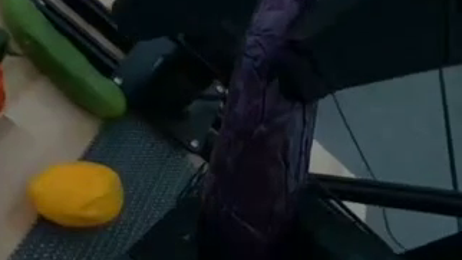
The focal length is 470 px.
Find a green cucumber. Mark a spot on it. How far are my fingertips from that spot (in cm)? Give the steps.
Where the fingertips would meet: pixel (244, 219), depth ~ 11.0 cm
Green cucumber: pixel (56, 56), depth ~ 44.8 cm
Ahead = object depth - fingertip depth = 44.8 - 11.0 = 33.8 cm
Right of the fingertips ~ -15.0 cm
Down from the fingertips ~ -9.8 cm
Straight-line distance = sqrt(ahead**2 + right**2 + down**2) = sqrt(33.8**2 + (-15.0)**2 + (-9.8)**2) = 38.3 cm
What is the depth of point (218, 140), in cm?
9.2
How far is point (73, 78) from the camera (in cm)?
45.2
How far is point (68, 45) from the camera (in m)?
0.461
